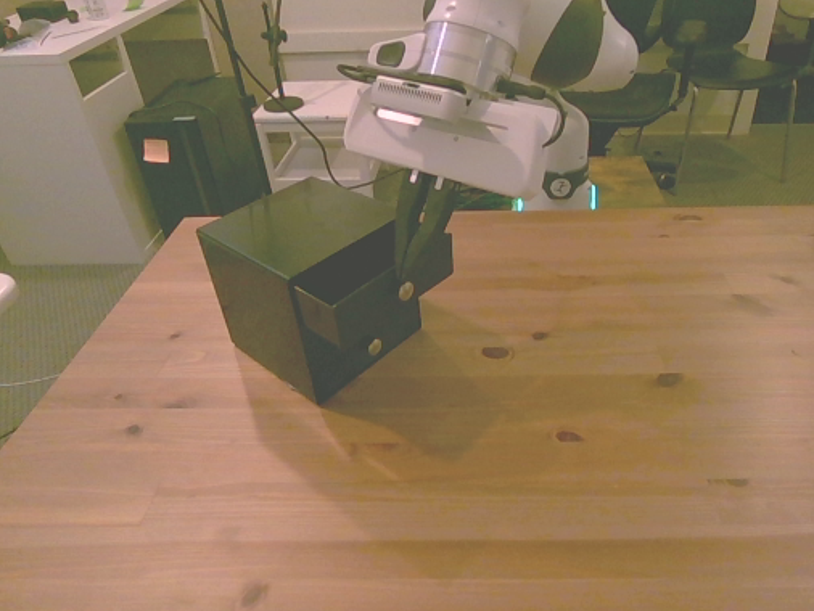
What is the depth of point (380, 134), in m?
0.584
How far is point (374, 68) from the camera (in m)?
0.576
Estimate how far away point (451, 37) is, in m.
0.526
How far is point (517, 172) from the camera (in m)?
0.520
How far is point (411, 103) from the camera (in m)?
0.574
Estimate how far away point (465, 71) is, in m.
0.527
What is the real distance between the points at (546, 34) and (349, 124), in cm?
20.8
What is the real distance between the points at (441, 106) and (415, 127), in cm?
3.1
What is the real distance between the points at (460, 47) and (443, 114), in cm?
6.1
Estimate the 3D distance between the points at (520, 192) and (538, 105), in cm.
7.6
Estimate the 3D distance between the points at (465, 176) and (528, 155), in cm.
5.9
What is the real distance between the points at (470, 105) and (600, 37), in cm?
17.3
